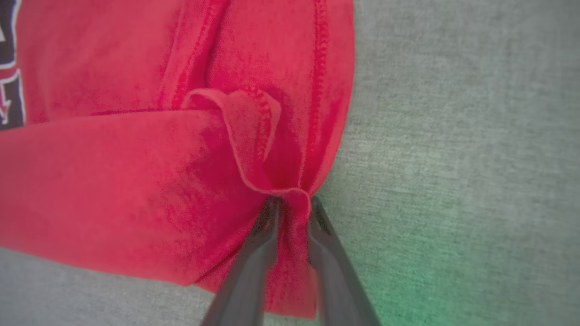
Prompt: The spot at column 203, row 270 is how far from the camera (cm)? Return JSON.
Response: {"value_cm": 10}

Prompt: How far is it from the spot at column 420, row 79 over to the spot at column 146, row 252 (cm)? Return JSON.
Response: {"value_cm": 14}

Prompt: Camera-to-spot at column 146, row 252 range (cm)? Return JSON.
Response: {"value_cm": 10}

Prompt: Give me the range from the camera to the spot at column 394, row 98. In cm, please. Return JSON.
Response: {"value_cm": 9}

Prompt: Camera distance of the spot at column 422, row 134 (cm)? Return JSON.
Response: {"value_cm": 9}

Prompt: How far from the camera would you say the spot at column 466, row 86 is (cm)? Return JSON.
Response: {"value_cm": 8}

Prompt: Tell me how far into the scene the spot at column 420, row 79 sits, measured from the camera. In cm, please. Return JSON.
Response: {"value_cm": 9}

